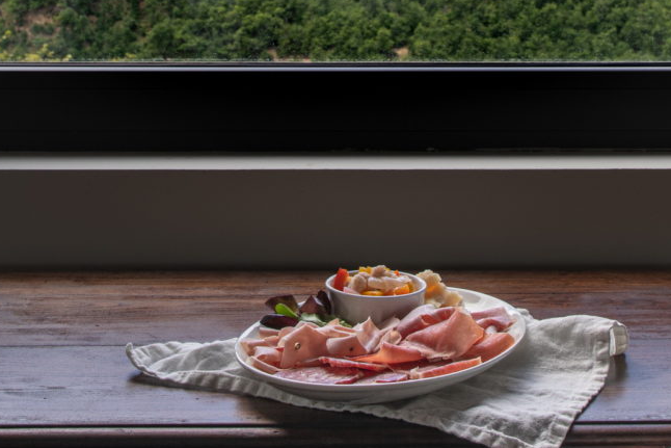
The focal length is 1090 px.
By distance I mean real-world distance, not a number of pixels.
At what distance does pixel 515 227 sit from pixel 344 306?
1.54ft

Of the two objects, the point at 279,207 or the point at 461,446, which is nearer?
the point at 461,446

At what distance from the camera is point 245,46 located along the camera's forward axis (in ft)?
5.15

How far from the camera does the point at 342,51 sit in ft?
5.16

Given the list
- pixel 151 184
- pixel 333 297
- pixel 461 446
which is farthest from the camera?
pixel 151 184

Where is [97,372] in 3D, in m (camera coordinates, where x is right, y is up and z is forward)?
(-0.22, -0.14, 1.00)

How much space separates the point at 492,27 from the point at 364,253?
393 mm

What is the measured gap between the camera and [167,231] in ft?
4.74

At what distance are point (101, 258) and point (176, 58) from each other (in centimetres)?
32

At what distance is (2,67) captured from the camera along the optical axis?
1544mm

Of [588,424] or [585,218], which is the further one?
[585,218]

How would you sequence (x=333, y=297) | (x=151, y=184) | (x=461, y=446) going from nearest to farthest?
(x=461, y=446) → (x=333, y=297) → (x=151, y=184)

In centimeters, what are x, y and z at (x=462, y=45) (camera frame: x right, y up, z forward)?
(19, 26, 157)

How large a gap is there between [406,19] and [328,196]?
31cm

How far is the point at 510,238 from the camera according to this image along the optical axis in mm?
1443

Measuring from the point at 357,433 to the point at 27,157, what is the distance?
829 millimetres

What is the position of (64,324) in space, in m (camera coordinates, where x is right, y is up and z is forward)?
(-0.29, -0.11, 1.15)

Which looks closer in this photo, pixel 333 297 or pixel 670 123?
pixel 333 297

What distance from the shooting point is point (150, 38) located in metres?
1.57

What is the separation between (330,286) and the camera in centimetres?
106

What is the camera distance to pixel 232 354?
3.34ft

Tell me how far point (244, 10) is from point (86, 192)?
0.36 metres

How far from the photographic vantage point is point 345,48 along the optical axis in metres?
1.57
